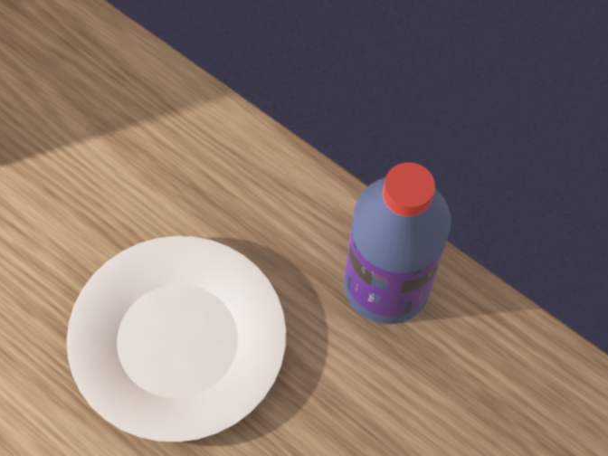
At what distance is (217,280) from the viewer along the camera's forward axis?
836 mm

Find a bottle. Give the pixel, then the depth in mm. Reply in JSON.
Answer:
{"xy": [395, 245], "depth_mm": 733}

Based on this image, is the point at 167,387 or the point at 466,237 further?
the point at 466,237

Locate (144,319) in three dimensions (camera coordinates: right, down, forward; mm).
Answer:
(-112, 65, 827)

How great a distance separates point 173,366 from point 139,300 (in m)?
0.055

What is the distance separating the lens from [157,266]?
2.749 feet

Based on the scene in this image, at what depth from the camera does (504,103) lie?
71.20 inches

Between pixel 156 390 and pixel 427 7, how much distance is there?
3.972ft

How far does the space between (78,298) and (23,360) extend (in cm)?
5.7

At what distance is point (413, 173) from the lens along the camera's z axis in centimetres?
71.5

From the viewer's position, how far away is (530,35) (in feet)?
6.117

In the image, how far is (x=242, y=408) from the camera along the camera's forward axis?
79.1 centimetres

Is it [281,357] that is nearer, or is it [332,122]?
[281,357]

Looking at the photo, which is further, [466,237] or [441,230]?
[466,237]

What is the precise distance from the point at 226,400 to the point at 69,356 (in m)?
0.112

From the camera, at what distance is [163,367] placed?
0.812 metres

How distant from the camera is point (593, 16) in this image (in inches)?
74.15

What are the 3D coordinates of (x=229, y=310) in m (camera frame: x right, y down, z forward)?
(-0.053, 0.058, 0.832)

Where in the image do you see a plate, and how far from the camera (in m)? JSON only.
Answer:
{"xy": [175, 338], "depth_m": 0.821}
